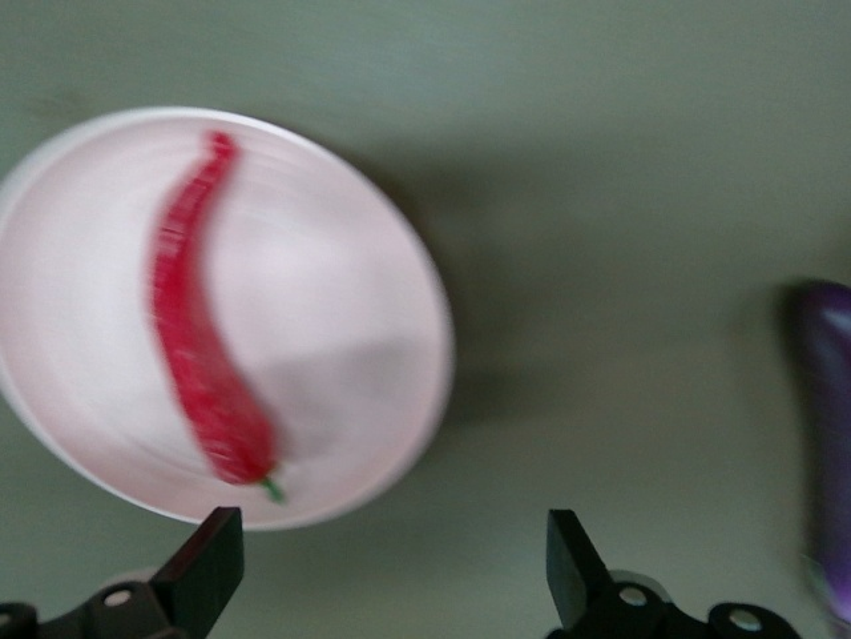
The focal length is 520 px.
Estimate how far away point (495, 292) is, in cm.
23.5
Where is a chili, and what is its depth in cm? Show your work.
Position in the image: (201, 358)
Edges: (187, 180), (228, 482)
Apparent size = sqrt((228 - 187)^2 + (482 - 180)^2) = 305 px
Real size ≈ 13.1 cm
Depth = focal length * real size / apparent size = 520 * 13.1 / 305 = 22.3 cm
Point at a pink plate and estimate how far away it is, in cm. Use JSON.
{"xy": [361, 293], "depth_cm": 22.0}
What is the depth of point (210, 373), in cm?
21.9
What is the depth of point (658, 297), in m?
0.24
